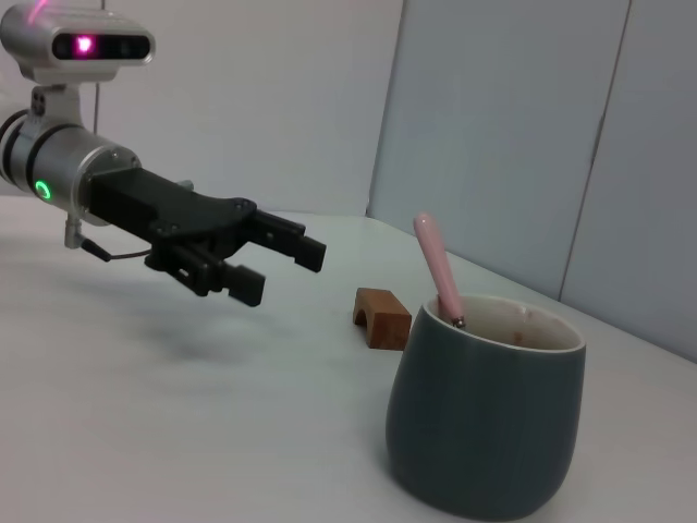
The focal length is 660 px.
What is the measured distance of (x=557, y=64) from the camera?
72.9 cm

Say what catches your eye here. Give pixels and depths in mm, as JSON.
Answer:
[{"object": "cup", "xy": [486, 418], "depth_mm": 284}]

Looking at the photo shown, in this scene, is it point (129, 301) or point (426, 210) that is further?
point (426, 210)

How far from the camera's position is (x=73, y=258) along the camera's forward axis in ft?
1.92

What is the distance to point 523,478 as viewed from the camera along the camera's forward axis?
293mm

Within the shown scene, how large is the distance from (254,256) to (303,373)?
286 millimetres

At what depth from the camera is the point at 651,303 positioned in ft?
2.08

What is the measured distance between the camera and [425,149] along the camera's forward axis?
0.92 m

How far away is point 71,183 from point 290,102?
1.765 feet

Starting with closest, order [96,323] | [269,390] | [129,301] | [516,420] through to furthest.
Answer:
[516,420] < [269,390] < [96,323] < [129,301]

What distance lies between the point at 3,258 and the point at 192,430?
1.020 ft

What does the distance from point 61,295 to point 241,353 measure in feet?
0.51

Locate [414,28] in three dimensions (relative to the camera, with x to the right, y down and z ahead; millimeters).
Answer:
(83, -331, 937)

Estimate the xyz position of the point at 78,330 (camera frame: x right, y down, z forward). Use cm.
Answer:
(-18.2, 4.5, 43.7)

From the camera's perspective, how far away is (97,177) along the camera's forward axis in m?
0.43

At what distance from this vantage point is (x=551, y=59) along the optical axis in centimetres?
73.5

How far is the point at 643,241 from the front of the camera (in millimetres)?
643

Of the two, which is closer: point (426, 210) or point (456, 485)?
point (456, 485)
